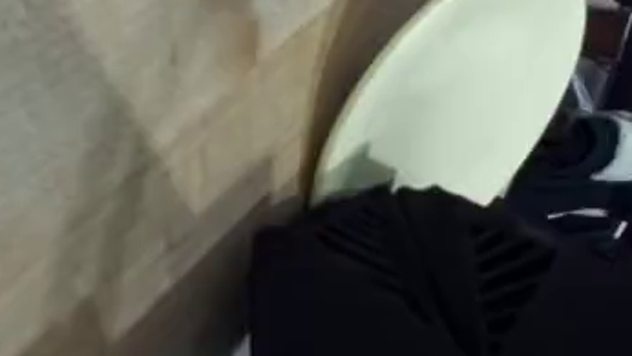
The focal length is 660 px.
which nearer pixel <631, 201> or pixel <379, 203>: Pixel <379, 203>.
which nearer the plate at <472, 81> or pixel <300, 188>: Pixel <300, 188>.
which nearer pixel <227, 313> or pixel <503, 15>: Pixel <227, 313>.
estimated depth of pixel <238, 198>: 5.8 inches.
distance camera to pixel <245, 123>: 5.5 inches.
